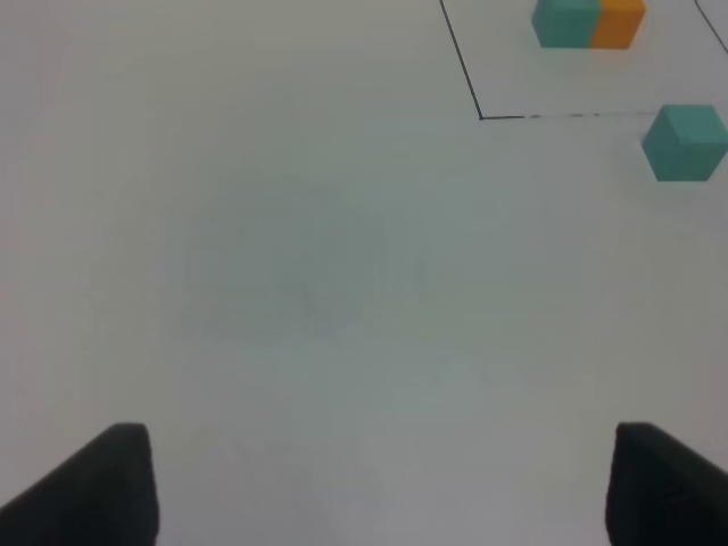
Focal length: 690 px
camera depth of point (94,223) (inches) = 18
direct distance point (94,223)–point (114,357) (inches) = 4
lens-to-point (724,223) distance (inches) = 19
point (460,55) to point (108,329) dist (inches) = 14
depth to point (642,96) (inches) = 22
